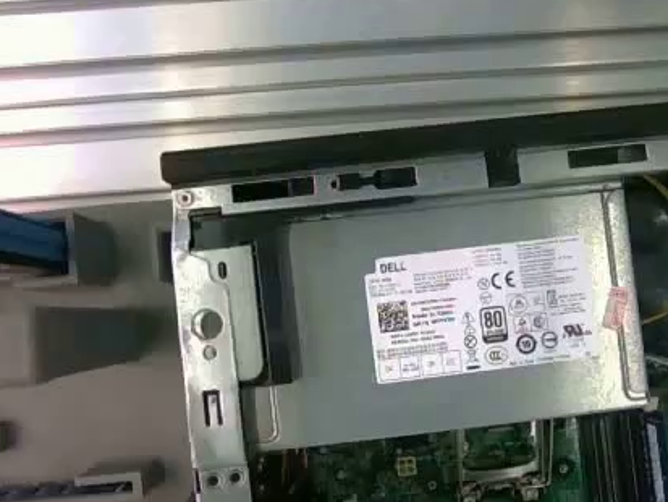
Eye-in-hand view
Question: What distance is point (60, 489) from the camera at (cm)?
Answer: I'd estimate 35.0cm.

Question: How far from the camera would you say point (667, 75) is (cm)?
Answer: The camera is 38.8cm from point (667, 75).

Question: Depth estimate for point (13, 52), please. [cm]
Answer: Looks like 39.4cm.

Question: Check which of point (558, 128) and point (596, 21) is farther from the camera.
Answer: Point (596, 21) is more distant.

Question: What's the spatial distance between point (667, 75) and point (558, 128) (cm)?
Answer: Roughly 23.0cm in a straight line.

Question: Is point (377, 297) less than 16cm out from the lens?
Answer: No

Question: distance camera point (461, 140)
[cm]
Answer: About 21.1cm from the camera.

